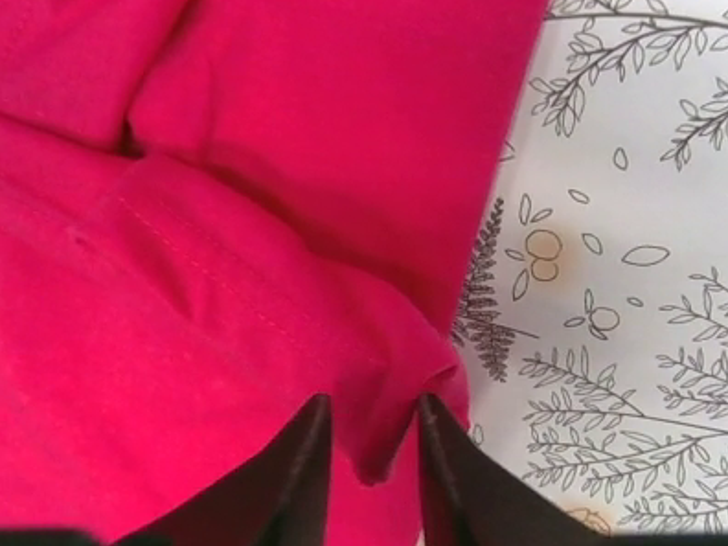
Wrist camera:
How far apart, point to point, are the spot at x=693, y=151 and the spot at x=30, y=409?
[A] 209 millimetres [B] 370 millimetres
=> A
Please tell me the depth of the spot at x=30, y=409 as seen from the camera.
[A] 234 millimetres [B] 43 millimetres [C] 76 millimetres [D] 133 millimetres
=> A
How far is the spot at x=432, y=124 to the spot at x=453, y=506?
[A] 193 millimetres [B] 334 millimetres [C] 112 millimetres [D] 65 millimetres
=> C
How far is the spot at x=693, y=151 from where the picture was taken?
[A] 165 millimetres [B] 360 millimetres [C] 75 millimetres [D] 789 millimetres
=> A
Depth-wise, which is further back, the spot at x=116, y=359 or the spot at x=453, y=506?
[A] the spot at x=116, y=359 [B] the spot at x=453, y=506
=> A
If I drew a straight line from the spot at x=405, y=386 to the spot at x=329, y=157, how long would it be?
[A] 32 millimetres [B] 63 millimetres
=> B
